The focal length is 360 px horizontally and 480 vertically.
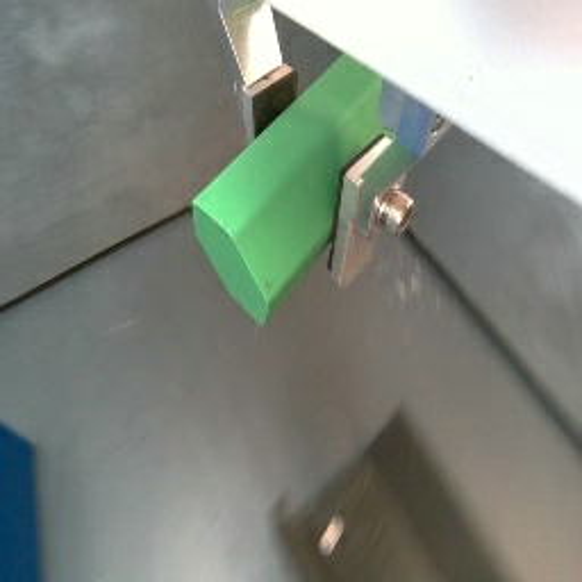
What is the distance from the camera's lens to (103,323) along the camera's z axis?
32.2 centimetres

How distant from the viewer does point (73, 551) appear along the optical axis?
9.53 inches

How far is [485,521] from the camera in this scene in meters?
0.25

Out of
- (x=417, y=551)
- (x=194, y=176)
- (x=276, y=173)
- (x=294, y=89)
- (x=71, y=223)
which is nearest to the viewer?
(x=276, y=173)

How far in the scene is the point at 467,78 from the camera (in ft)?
0.21

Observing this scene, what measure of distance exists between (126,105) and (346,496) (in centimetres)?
32.6

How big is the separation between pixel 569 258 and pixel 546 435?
0.11 m

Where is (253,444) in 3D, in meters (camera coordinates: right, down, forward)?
(-0.024, 0.087, 0.275)

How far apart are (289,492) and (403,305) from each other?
16.3 centimetres

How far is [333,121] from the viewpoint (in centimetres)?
12.6

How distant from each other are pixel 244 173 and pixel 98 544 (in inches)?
9.20

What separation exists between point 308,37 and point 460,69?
1.262ft

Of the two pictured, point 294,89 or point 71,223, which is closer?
point 294,89

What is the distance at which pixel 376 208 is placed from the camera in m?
0.11

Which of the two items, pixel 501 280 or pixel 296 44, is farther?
pixel 296 44

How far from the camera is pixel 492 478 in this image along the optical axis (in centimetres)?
26.3

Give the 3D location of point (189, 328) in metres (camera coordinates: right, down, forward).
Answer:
(-0.085, 0.023, 0.320)

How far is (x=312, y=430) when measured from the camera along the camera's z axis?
27.9 centimetres

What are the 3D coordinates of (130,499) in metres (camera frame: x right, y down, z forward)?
(-0.112, 0.112, 0.257)

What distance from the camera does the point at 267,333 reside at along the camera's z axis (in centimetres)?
31.8

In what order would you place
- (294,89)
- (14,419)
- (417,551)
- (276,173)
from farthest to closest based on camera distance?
(14,419) → (417,551) → (294,89) → (276,173)

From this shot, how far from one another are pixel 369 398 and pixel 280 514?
0.321 feet

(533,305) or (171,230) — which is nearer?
(533,305)
